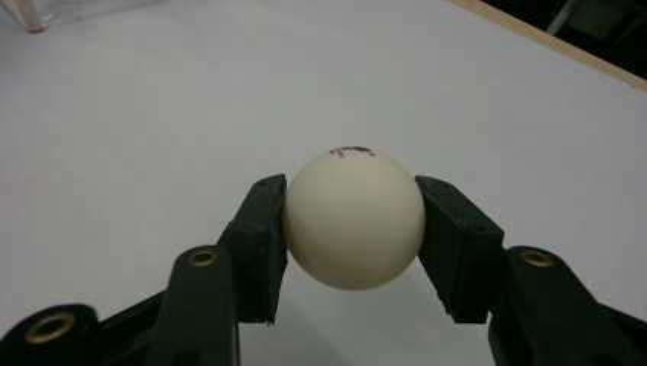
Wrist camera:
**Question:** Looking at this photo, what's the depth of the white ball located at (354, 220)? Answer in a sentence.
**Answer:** In camera coordinates, the white ball located at (354, 220) has a depth of 7.5 cm.

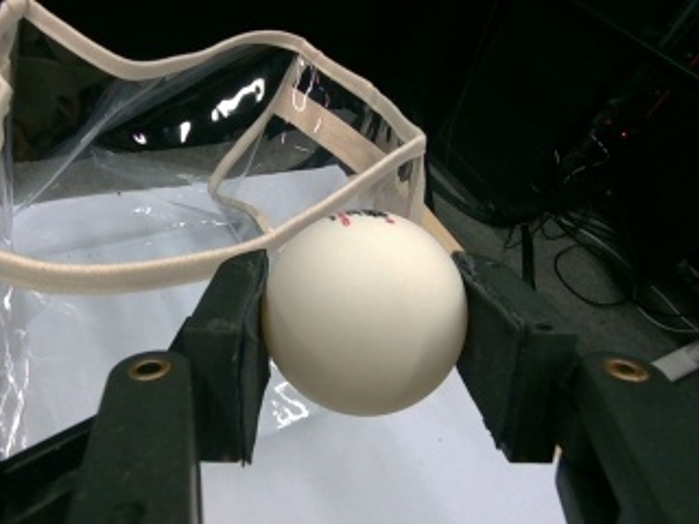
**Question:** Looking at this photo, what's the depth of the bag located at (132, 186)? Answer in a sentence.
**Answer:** In camera coordinates, the bag located at (132, 186) has a depth of 41.7 cm.

